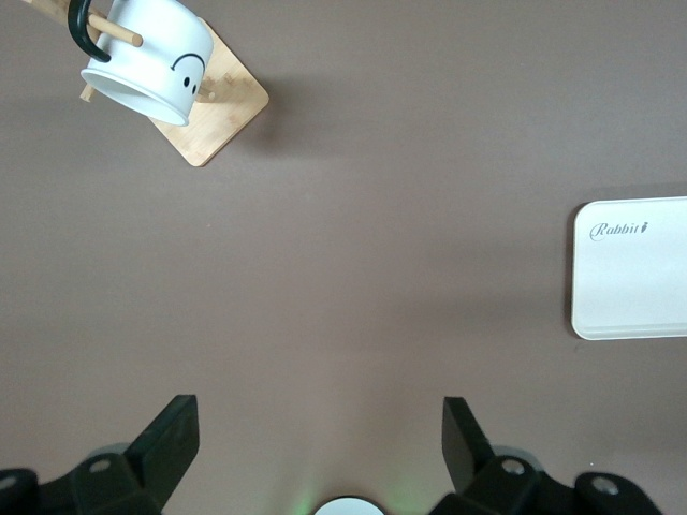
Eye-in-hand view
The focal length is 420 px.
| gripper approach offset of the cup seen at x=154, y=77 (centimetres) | 20.4 |
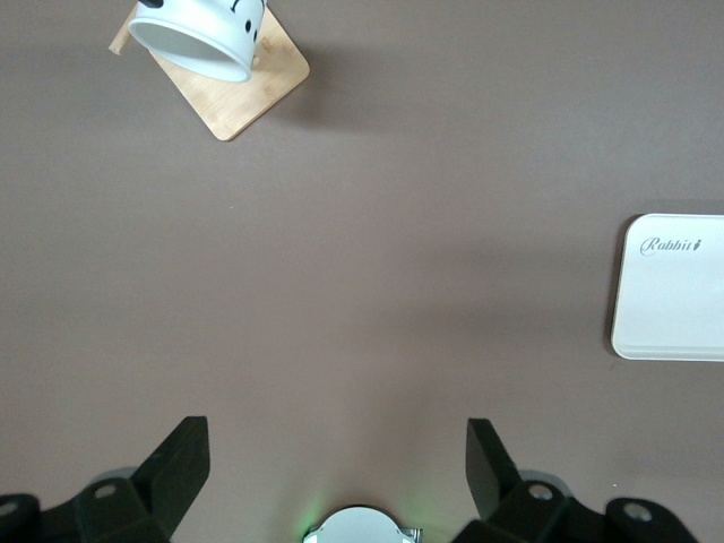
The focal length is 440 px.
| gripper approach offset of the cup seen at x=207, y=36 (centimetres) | 17.4 |
